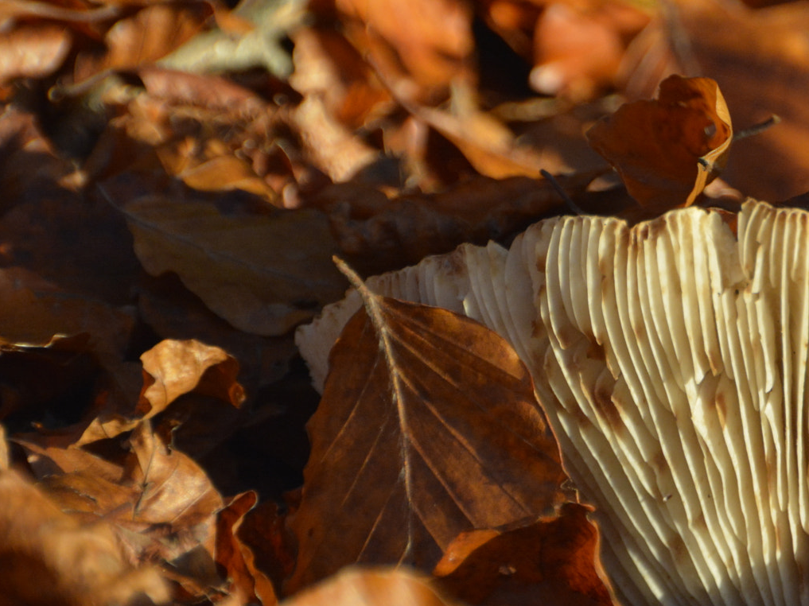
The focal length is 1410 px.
<question>How wide do my fingers need to spread to hold the beech leaf at (420, 444)?
(1) 4.4 cm
(2) 18.7 cm
(3) 11.5 cm
(4) 7.1 cm</question>
<answer>1</answer>
<question>Tell me the distance from the viewpoint to the beech leaf at (420, 444).
(1) 182.2 cm
(2) 25.3 cm
(3) 94.3 cm
(4) 48.8 cm</question>
<answer>2</answer>
